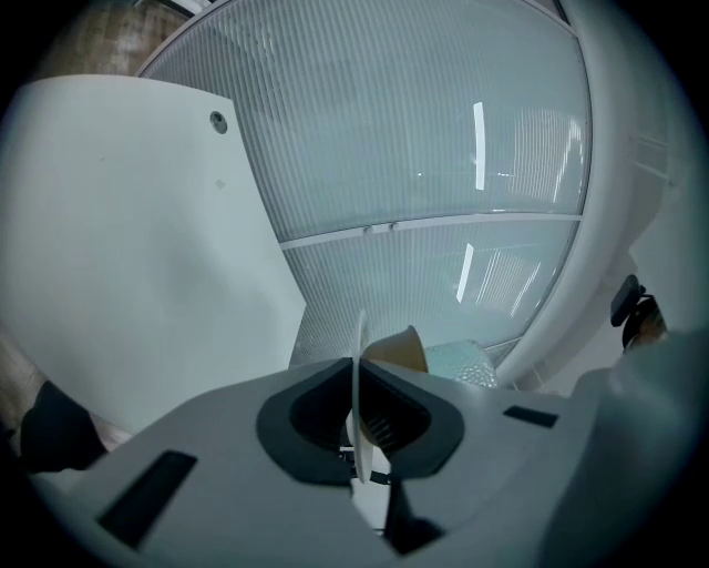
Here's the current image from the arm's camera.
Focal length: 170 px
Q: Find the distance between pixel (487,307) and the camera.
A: 34.7 in
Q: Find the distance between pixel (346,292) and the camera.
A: 31.2 in
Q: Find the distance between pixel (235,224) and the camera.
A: 13.6 in
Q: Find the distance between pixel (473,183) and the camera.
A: 19.4 in
